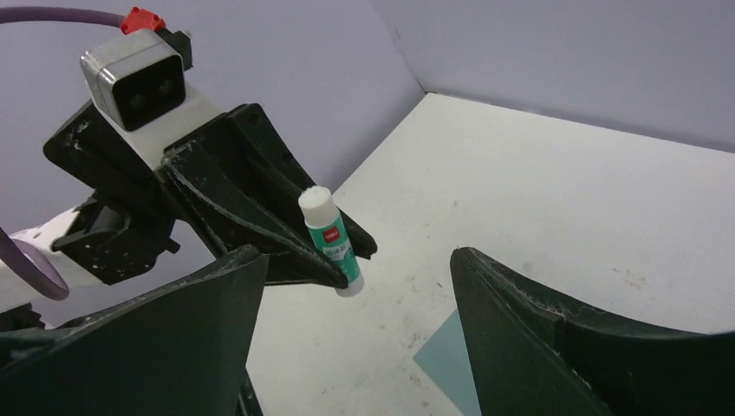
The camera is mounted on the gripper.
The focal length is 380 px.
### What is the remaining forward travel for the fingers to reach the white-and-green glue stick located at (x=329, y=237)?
About 1.4 inches

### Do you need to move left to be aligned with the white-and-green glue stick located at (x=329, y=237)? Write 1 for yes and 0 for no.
1

